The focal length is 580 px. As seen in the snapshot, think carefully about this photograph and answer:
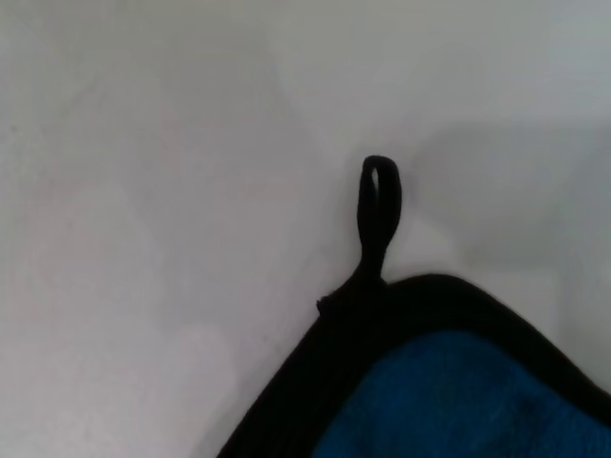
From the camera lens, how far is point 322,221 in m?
0.21

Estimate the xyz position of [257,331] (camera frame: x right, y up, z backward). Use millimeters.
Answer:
(-20, -36, -207)

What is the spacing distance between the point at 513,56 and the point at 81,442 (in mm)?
214

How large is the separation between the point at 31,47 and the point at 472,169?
17.0cm

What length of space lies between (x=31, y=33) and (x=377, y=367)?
174 millimetres

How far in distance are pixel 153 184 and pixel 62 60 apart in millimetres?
57

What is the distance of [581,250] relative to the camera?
222 mm

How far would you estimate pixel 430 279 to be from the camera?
0.21 m

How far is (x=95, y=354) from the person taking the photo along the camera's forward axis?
20.2 centimetres

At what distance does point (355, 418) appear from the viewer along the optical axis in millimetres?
199

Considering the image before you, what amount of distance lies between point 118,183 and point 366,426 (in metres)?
0.12

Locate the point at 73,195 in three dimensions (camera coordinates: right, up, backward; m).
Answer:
(-0.085, 0.013, -0.207)

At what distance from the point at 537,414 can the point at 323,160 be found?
118 millimetres

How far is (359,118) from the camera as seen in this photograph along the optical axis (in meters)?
0.22

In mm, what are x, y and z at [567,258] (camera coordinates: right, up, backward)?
(97, -11, -221)

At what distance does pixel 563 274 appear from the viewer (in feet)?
0.72

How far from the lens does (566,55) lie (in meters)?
0.23

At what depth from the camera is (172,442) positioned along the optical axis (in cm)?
20.0
